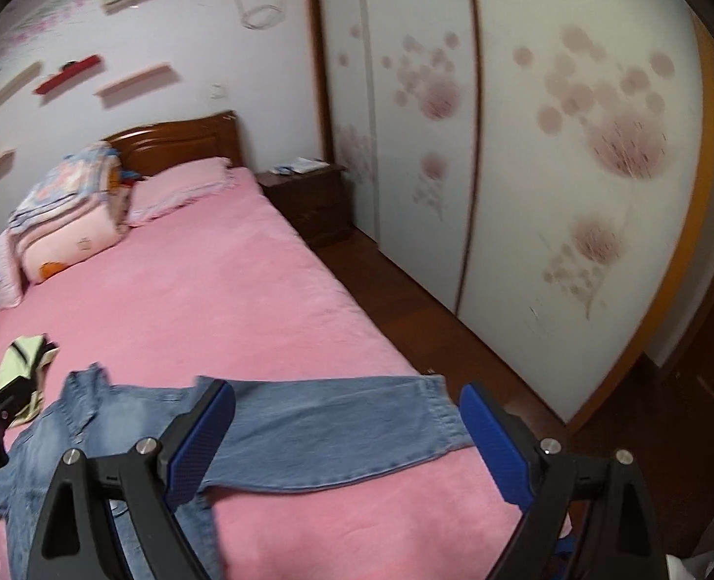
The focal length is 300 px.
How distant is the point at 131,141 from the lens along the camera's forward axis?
1.233 metres

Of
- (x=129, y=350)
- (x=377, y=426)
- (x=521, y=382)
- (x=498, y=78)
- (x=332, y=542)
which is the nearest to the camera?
(x=332, y=542)

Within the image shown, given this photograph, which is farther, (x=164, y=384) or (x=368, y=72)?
(x=368, y=72)

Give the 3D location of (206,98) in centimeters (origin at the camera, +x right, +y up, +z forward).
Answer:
(-91.8, 119.5, 141.2)

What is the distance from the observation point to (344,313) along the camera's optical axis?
0.586 meters

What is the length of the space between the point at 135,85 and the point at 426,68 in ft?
5.472

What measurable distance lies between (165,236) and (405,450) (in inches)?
45.67

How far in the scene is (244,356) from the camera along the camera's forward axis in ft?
1.644

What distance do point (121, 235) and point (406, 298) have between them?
143.8 centimetres

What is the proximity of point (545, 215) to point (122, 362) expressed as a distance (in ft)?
3.752

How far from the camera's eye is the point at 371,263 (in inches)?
69.30

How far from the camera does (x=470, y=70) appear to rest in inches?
28.56

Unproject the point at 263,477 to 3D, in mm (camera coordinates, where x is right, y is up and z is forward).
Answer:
(-116, -233, 309)

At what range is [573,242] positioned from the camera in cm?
66.7

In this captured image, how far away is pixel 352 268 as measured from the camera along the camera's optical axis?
173.9 centimetres

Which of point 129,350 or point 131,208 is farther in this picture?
point 131,208

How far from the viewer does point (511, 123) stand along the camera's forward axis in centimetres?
70.1

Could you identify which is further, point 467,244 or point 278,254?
point 467,244

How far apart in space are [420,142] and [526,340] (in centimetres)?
87.5

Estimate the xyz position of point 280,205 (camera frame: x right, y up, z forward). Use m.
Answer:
(-0.426, 0.474, 1.600)

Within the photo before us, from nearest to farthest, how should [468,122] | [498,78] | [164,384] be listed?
[164,384] → [498,78] → [468,122]

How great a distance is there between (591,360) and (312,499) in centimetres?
86.7

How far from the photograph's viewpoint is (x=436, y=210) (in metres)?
1.191
